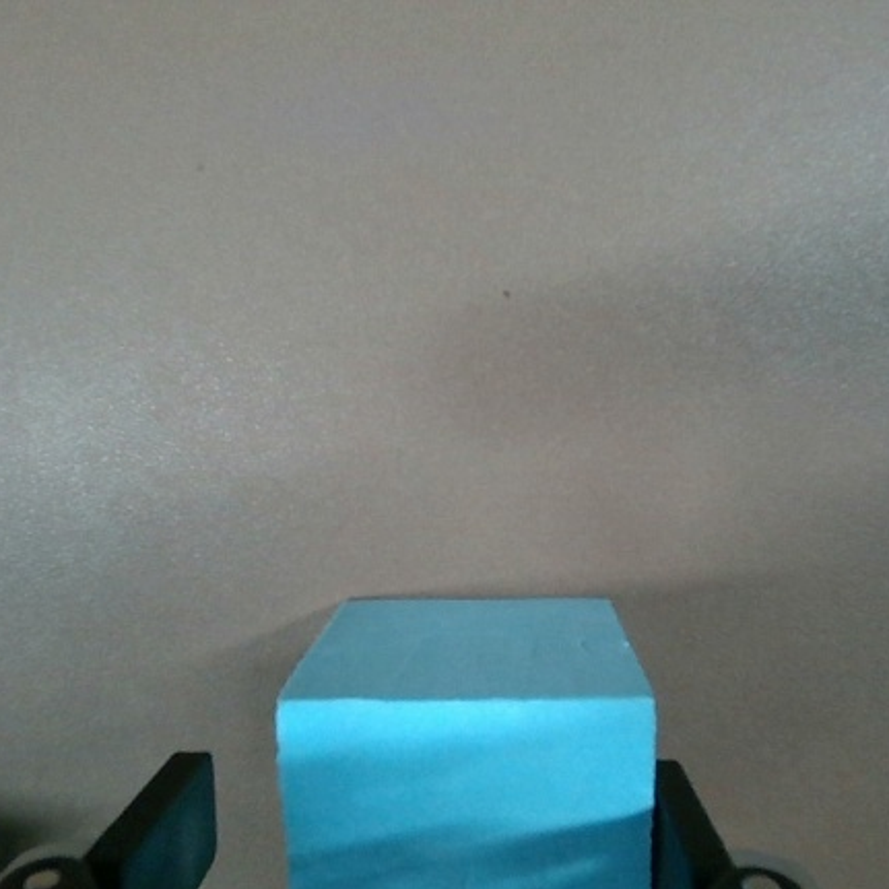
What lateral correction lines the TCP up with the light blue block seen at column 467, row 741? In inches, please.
0.3 in to the right
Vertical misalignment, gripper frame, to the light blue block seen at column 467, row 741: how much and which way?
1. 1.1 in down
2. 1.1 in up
2
